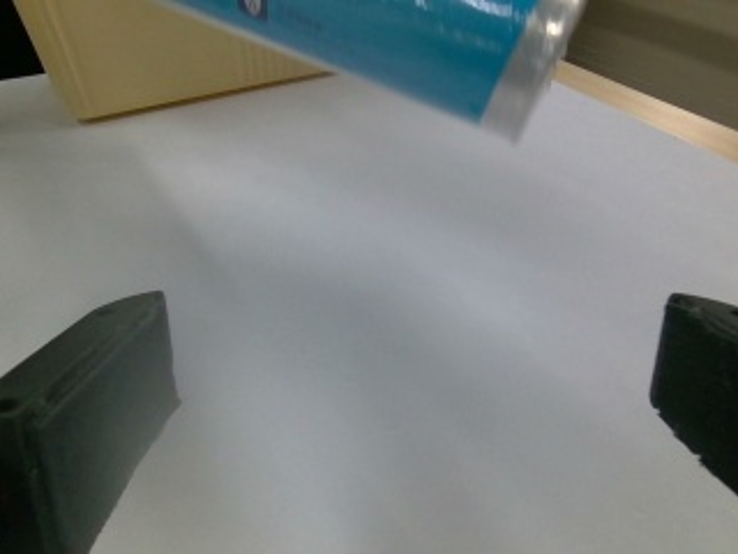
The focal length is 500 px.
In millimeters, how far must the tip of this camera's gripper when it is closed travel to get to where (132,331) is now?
57

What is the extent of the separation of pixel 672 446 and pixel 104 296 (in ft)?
0.901

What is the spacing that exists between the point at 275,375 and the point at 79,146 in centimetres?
27.7

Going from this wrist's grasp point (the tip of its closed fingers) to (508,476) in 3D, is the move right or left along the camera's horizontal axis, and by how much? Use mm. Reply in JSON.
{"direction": "right", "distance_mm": 45}

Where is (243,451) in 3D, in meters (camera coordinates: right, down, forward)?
(-0.050, 0.070, 0.199)

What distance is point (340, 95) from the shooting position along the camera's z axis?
0.444 metres

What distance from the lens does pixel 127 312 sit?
0.081m

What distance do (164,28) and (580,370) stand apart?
0.373m

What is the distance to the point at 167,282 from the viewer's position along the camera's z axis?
0.885ft

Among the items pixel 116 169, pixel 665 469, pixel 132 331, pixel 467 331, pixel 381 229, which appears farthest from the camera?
pixel 116 169

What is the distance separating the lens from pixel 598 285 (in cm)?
27.0

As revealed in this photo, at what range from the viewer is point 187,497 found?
0.608 ft

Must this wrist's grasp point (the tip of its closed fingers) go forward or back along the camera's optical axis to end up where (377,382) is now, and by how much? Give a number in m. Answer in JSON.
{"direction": "forward", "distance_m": 0.111}

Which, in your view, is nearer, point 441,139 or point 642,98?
point 441,139

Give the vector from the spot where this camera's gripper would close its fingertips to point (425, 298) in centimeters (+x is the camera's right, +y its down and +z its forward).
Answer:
(2.1, 0.3, 14.9)

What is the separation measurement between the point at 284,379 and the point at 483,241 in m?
0.145

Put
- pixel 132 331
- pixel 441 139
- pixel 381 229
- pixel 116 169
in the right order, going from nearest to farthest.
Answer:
pixel 132 331, pixel 381 229, pixel 116 169, pixel 441 139

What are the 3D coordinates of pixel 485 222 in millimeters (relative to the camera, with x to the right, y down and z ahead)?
(72, -33, 310)

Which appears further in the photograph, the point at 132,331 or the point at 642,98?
the point at 642,98

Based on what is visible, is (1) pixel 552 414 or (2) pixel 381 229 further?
(2) pixel 381 229

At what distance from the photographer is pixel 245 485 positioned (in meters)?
0.189

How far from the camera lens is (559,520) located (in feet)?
0.590

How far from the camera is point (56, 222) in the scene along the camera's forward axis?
1.013ft

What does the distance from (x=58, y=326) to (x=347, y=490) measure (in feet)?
0.548

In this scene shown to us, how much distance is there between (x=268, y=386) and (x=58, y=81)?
0.312m

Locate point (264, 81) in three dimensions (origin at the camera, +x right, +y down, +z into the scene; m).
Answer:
(-0.094, -0.174, 0.447)

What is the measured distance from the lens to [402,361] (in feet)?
0.760
